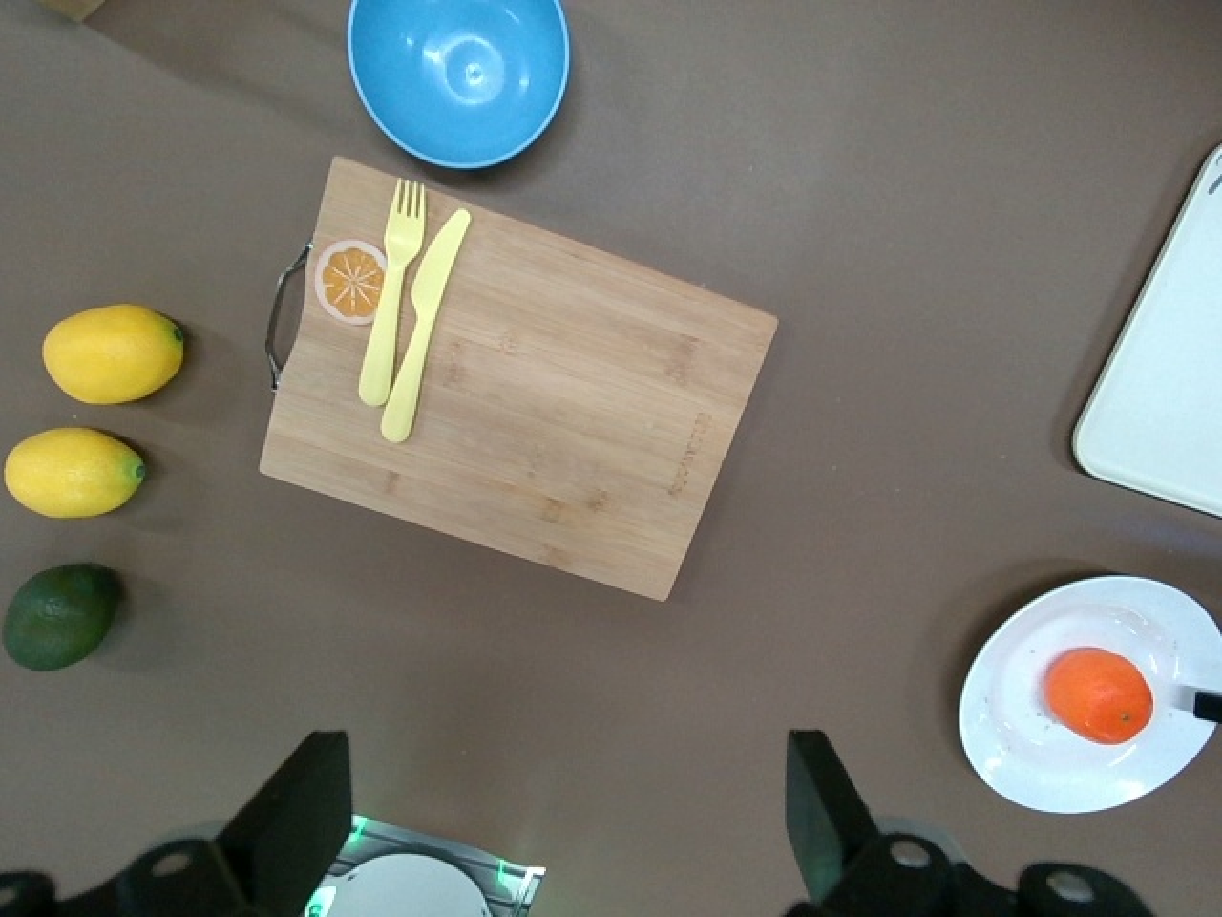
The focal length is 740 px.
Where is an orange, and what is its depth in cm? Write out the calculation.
Location: (1096, 692)
Edges: (1079, 734), (1118, 655)
Apparent span = √((1118 - 1079)² + (734 - 655)²) = 88 px
Real span ≈ 7.2 cm
Depth = focal length · real span / apparent span = 740 · 7.2 / 88 = 60.5 cm
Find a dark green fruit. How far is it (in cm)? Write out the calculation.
Location: (62, 612)
Edges: (62, 566), (62, 667)
Apparent span = 667 - 566 = 101 px
Real span ≈ 7.4 cm
Depth = focal length · real span / apparent span = 740 · 7.4 / 101 = 54.2 cm
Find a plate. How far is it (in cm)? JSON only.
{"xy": [1037, 763], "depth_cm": 65.0}
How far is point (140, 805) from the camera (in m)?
0.636
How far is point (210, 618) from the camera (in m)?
0.592
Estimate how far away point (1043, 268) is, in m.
0.543
